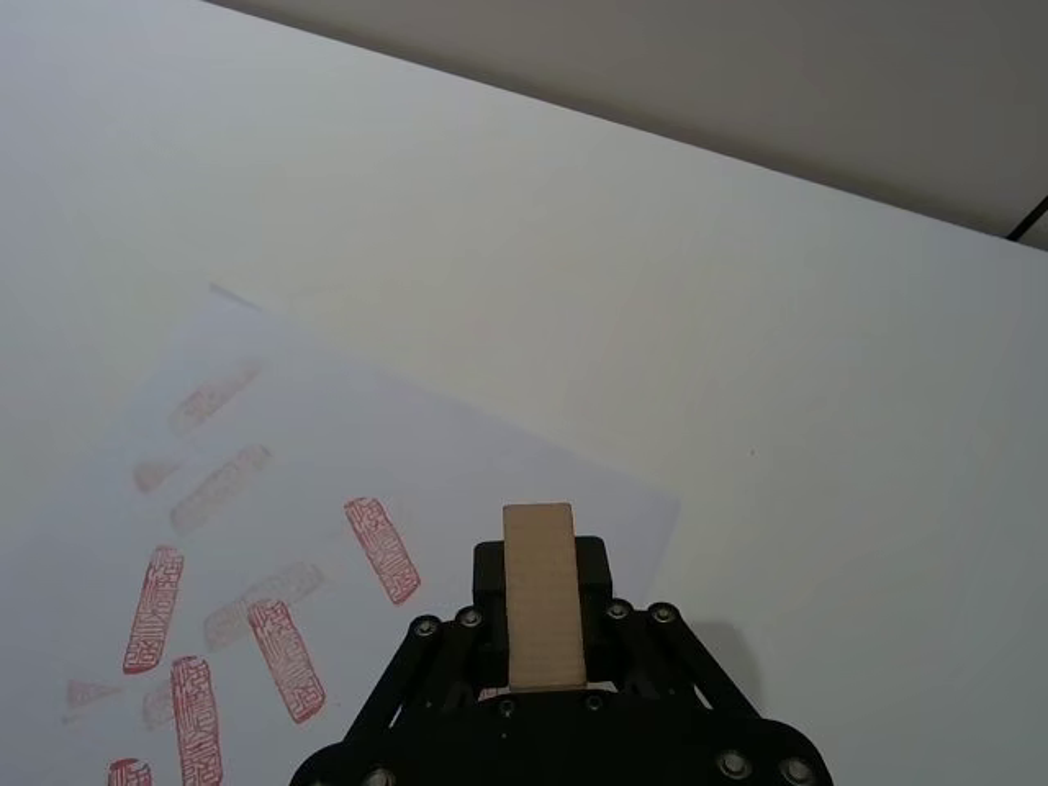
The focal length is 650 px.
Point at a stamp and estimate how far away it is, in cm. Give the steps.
Pixel: (282, 645)
Endpoints: (262, 601), (312, 716)
Size in the image = √((312 - 262)² + (716 - 601)²) = 125 px
Physical size ≈ 4.1 cm
Depth = focal length · physical size / size in the image = 650 · 4.1 / 125 = 21.3 cm
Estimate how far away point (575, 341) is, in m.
0.263
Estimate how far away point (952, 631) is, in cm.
21.8
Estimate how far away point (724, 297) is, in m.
0.273
